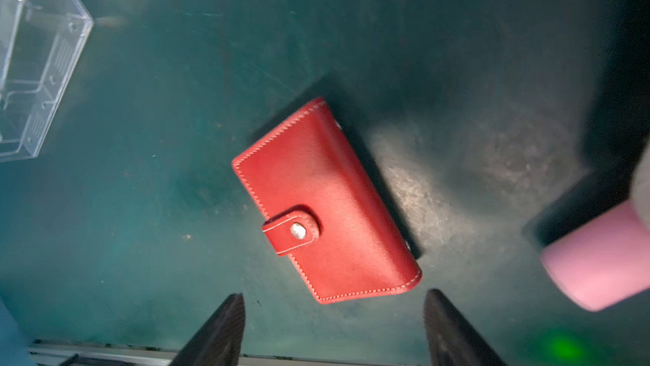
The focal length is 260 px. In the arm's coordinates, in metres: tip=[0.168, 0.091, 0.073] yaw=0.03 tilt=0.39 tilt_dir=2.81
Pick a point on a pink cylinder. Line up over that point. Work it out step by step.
Pink cylinder: pixel (610, 261)
Spot straight below the gripper: (358, 237)
Error right in the picture ≈ 0.097 m
Error up in the picture ≈ 0.017 m (measured parallel to the ground, though from here the point appears below the landing spot)
Picture right, in the arm's axes = (cos(yaw), sin(yaw)) = (cos(0.03), sin(0.03)) = (1.000, 0.030)
Picture up, in the arm's axes = (-sin(yaw), cos(yaw)) = (-0.030, 1.000)
Move = error right × picture right + error up × picture up = 0.097 × (1.000, 0.030) + 0.017 × (-0.030, 1.000) = (0.096, 0.020) m
Target = tip + move = (0.168, 0.091) + (0.096, 0.020) = (0.264, 0.111) m
Length of the move = √(0.096² + 0.020²) = 0.098 m
Lined up before the move (within 0.02 m)? 0.098 ≥ 0.02, so no
